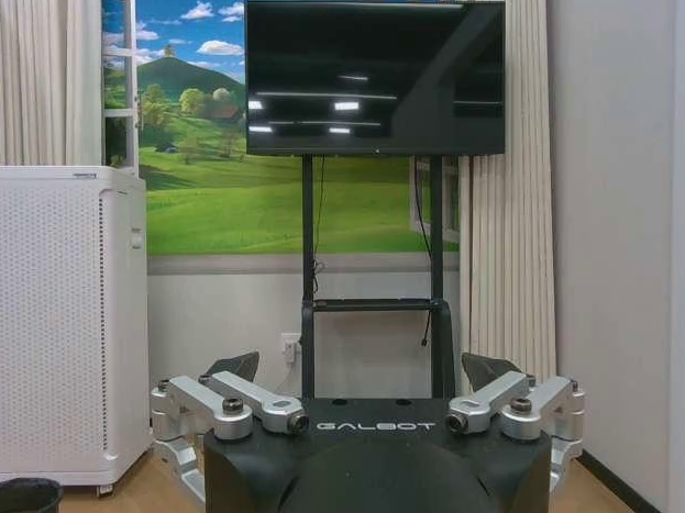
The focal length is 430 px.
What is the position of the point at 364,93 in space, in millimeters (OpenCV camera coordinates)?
(82, -613, 1628)

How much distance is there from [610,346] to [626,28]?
1.025 m

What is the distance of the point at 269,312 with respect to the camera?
6.218 ft

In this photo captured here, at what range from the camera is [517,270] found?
5.729 feet

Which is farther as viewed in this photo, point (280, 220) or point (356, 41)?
point (280, 220)

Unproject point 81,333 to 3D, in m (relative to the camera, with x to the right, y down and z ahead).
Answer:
(-0.834, 0.246, 1.359)

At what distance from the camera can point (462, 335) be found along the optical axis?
1.772 m

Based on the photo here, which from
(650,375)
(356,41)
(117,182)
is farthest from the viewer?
(356,41)

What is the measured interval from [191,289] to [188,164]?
55.0cm

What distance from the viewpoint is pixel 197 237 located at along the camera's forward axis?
1887mm

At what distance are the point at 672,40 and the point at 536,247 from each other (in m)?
0.797

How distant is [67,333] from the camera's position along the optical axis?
1357mm

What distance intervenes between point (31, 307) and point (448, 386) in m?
1.473

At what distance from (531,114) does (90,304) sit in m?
1.763

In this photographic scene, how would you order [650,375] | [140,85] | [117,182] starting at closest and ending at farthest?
[650,375], [117,182], [140,85]

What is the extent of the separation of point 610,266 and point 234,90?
1624 mm

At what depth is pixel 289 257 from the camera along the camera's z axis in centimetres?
189.1

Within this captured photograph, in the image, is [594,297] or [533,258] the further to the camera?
[533,258]

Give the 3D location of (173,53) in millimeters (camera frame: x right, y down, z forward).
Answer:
(-738, -888, 1871)

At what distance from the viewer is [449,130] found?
5.396ft

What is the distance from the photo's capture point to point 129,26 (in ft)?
6.124

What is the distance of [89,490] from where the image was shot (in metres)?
1.424
